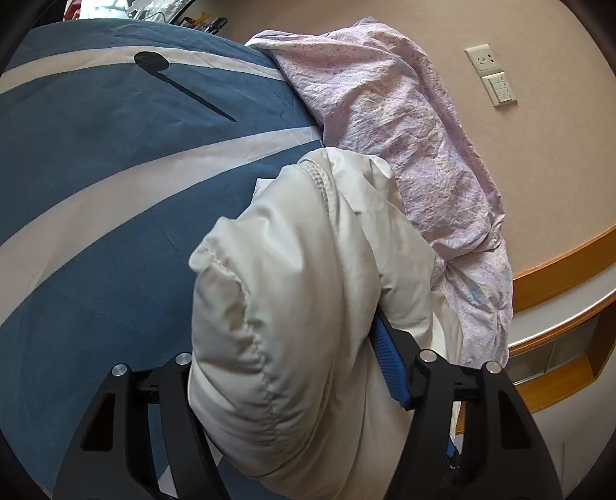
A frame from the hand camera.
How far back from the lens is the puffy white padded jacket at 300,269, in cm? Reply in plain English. The puffy white padded jacket at 300,269 lies at roughly 7.1 cm from the camera.
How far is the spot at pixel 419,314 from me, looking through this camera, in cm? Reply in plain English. The spot at pixel 419,314 appears at a camera distance of 11.7 cm.
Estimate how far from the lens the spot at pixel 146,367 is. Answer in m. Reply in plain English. The spot at pixel 146,367 is at a depth of 0.084 m.
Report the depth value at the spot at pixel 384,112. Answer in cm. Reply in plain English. The distance from the camera to the spot at pixel 384,112 is 34.7 cm.
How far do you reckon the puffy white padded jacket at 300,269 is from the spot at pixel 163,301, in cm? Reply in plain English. Measured point to point, the puffy white padded jacket at 300,269 and the spot at pixel 163,301 are 8.2 cm apart.
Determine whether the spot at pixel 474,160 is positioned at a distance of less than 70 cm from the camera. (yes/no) yes
